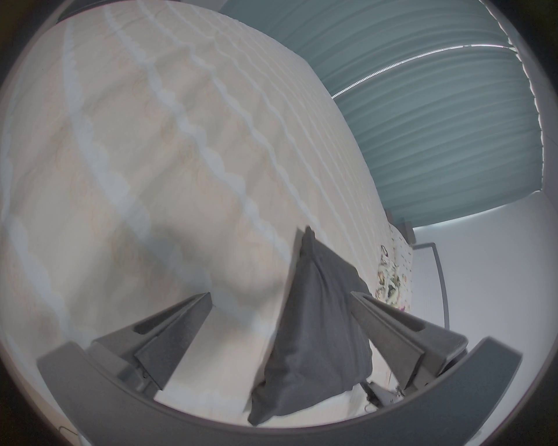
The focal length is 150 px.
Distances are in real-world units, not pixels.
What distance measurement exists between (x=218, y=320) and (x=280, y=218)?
114 mm

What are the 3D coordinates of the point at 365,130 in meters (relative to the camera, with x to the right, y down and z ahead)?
(0.793, -0.841, 1.114)

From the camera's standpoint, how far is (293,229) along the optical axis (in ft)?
0.585

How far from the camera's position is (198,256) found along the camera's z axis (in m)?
0.096

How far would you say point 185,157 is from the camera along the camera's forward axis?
0.100 metres

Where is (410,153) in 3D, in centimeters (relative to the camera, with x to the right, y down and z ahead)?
(122.3, -64.5, 103.4)

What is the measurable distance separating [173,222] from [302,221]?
15.0 cm

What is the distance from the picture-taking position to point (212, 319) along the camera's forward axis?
0.299ft

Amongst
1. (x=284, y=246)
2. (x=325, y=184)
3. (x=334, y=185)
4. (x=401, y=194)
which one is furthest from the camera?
(x=401, y=194)

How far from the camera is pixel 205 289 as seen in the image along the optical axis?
3.68 inches

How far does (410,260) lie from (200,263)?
171.3cm

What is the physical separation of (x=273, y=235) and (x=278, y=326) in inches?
3.64

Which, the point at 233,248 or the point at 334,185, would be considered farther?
the point at 334,185

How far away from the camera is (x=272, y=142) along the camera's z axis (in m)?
0.186

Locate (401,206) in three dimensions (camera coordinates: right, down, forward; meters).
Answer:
(1.415, -0.190, 1.425)

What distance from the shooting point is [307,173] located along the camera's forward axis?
0.235m

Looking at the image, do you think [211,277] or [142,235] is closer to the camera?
[142,235]

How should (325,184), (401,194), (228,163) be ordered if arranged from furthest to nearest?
(401,194)
(325,184)
(228,163)

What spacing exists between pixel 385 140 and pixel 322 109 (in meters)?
1.077

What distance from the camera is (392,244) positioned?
105.8 cm

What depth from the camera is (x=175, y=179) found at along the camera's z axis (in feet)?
0.305

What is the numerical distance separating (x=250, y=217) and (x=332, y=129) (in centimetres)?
50.1

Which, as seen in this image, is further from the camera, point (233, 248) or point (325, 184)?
point (325, 184)
